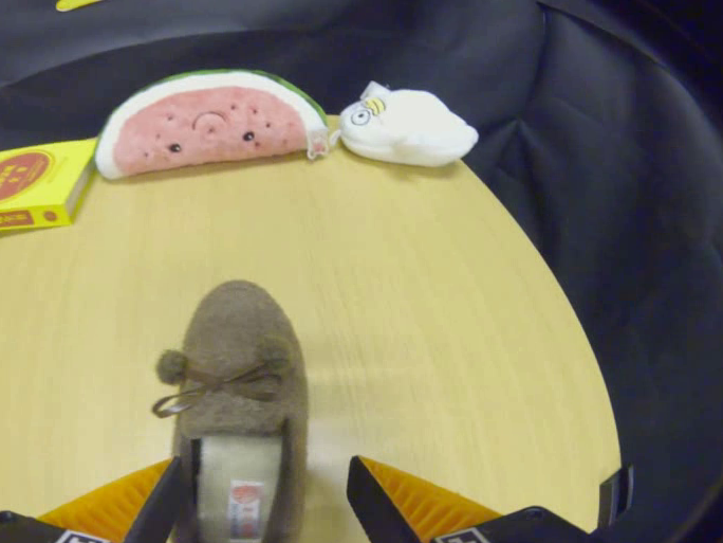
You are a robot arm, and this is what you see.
The distance between the lens and the surface at (390, 276) is 34.3 cm.
Looking through the camera, the surface at (463, 320) is about 32.9 cm away.
Relative to the camera, the surface at (191, 145) sits at a depth of 35.5 cm.
The image puts the surface at (283, 235) at a depth of 35.0 cm.
The front-to-back separation from the surface at (49, 524) back to the surface at (442, 365) is 25.3 cm.
In this image, the depth of the surface at (85, 309) is roughly 23.1 cm.
The distance separating the surface at (463, 320) and the surface at (49, 524) is roughly 34.9 cm.
Straight-line distance, the surface at (191, 145) to the surface at (283, 235): 18.1 cm.
